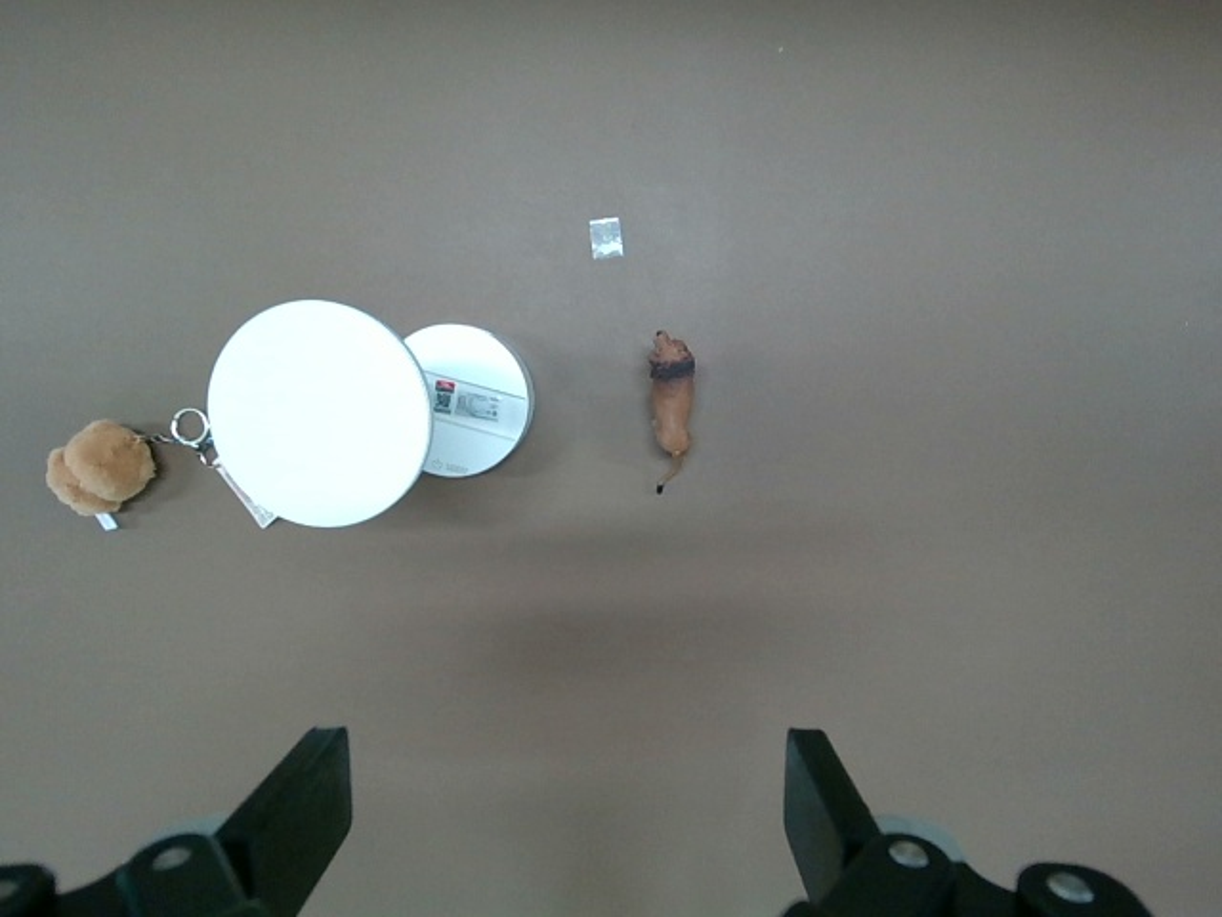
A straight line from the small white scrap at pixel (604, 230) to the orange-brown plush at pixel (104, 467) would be 43.0 cm long.
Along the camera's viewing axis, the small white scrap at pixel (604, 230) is 57.9 cm out.
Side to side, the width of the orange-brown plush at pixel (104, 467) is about 7.9 cm.
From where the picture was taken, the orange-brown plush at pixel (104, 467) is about 56.9 cm away.
